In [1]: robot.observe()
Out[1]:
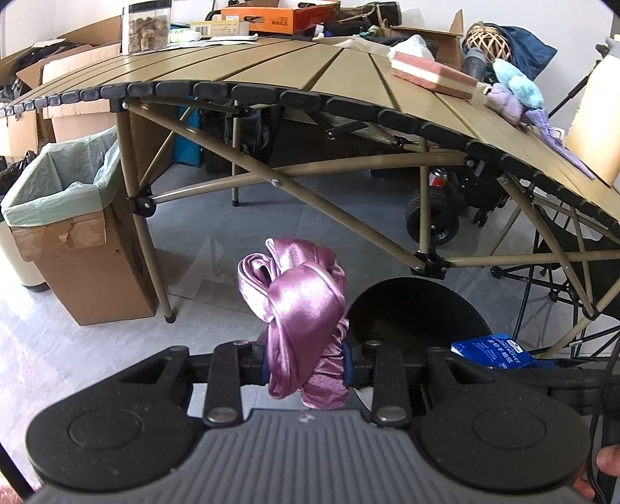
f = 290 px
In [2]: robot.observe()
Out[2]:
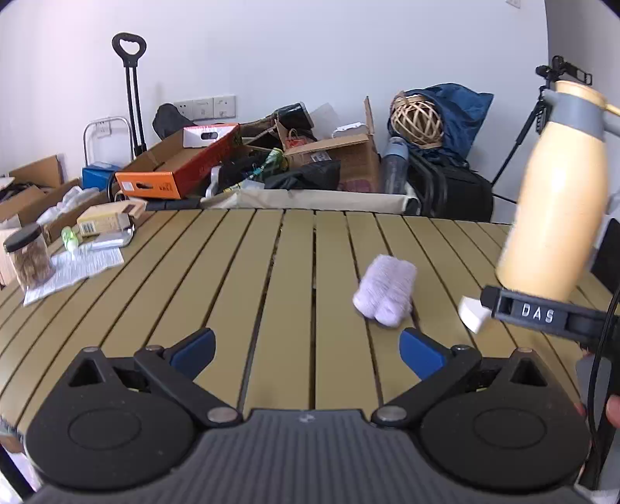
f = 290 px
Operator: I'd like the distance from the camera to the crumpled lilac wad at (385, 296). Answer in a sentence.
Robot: The z-distance from the camera to the crumpled lilac wad at (385, 296) is 29 cm.
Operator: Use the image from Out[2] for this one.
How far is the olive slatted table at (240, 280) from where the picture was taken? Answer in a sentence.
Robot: The scene depth at the olive slatted table at (240, 280) is 37 cm.
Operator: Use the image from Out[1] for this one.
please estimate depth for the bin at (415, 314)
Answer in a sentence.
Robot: The bin at (415, 314) is at a depth of 40 cm.
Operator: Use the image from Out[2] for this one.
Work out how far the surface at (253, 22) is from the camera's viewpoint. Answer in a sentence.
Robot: The distance from the camera to the surface at (253, 22) is 78 cm.
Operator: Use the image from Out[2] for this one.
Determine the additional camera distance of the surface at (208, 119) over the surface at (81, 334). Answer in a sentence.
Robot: Taking the surface at (81, 334) as the reference, the surface at (208, 119) is farther away by 72 cm.
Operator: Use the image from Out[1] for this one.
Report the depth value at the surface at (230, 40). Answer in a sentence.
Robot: The camera is separated from the surface at (230, 40) by 41 cm.
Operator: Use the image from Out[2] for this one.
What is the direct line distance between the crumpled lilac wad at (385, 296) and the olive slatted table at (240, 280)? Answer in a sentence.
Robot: The 3D distance between the crumpled lilac wad at (385, 296) and the olive slatted table at (240, 280) comes to 19 cm.
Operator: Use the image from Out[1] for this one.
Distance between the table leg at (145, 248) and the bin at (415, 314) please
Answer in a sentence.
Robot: The actual distance between the table leg at (145, 248) and the bin at (415, 314) is close to 42 cm.
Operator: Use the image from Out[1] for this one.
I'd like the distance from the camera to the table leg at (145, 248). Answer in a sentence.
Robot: The camera sees the table leg at (145, 248) at a depth of 40 cm.
